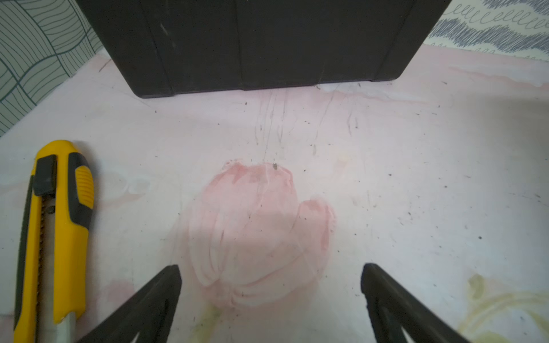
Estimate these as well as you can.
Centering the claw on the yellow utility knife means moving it 15.2 cm to the left and 1.7 cm up.
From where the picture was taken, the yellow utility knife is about 14.0 cm away.
